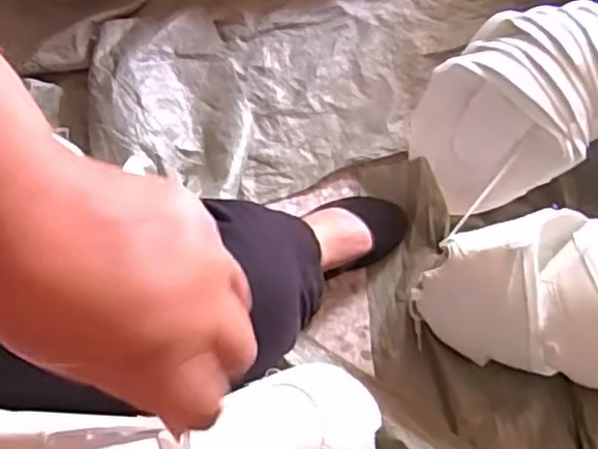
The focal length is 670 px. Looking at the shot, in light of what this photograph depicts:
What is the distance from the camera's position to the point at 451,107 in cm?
90.6

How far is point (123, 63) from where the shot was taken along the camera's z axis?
88.4 cm

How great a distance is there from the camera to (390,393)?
2.701ft

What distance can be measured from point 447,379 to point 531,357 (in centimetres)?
9.7

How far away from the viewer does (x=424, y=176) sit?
2.994ft

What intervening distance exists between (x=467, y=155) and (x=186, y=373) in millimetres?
731

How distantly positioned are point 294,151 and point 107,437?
64.6cm

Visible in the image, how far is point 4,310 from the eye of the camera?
236 mm

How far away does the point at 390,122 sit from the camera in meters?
0.959

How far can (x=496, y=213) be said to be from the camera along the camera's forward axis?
35.15 inches

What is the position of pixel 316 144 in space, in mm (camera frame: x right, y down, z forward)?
(21, -115, 937)

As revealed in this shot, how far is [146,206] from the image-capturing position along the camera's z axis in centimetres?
25.3

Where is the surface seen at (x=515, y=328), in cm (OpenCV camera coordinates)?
(24.1, 11.1, 81.4)

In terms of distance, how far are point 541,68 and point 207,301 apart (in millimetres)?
759

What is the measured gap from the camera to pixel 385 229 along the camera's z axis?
868 mm

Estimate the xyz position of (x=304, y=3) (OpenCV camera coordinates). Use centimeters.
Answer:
(0.8, -35.4, 104.0)

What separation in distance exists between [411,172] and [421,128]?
0.061m

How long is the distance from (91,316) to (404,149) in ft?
2.505

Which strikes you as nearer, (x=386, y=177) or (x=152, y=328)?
(x=152, y=328)
